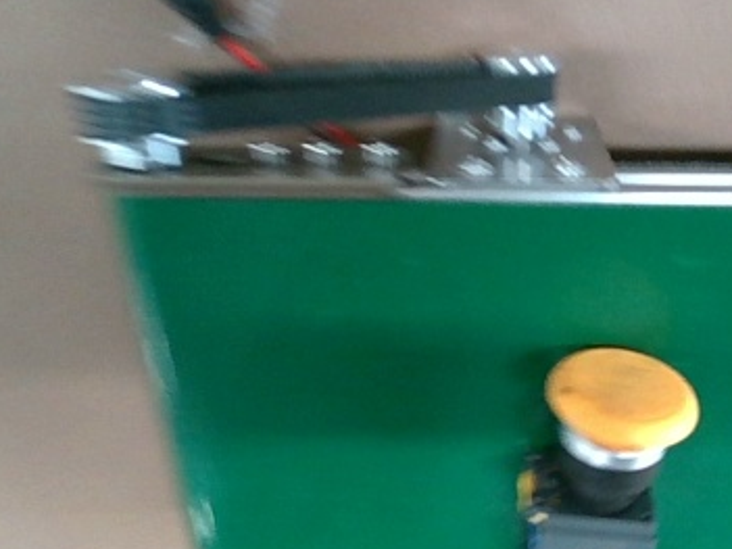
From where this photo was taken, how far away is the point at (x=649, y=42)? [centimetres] 24.6 centimetres
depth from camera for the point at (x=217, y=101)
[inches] 8.3 inches
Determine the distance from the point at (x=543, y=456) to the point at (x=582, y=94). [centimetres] 11.5 centimetres
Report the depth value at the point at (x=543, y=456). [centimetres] 23.4 centimetres
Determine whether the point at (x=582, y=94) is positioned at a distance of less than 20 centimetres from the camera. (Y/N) N
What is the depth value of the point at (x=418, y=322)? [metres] 0.223 metres
